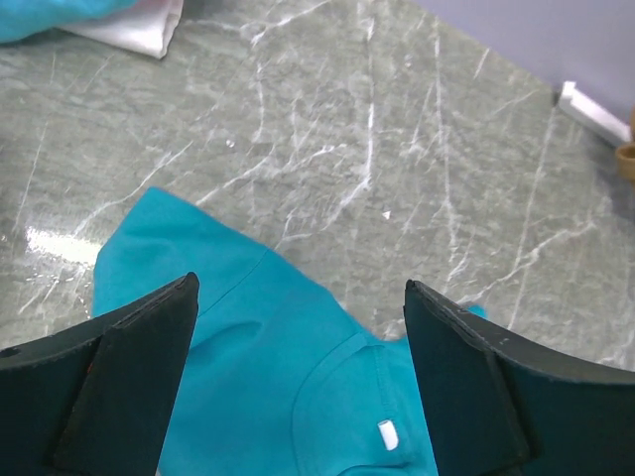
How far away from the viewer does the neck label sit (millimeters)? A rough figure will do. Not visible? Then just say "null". 351
